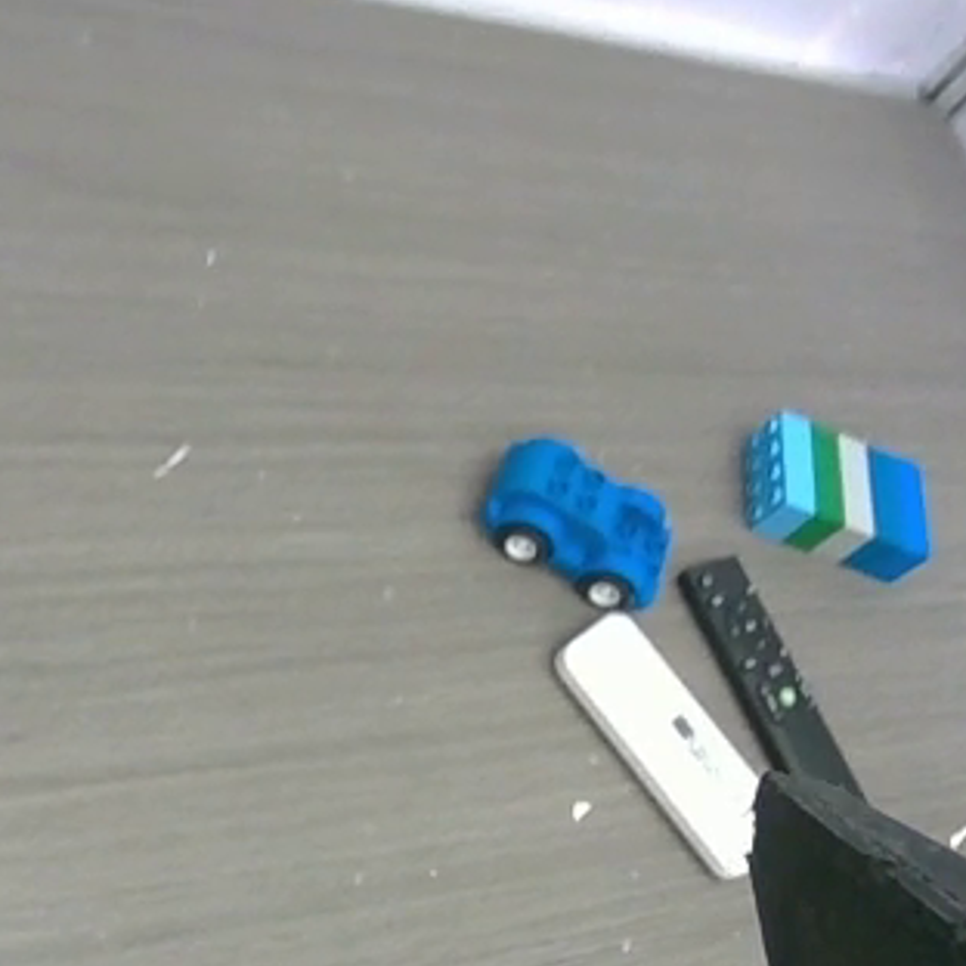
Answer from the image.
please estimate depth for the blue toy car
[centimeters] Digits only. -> 63.7
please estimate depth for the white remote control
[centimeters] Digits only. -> 63.2
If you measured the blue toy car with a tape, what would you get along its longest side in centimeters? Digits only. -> 9.7
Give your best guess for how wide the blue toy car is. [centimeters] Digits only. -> 5.0
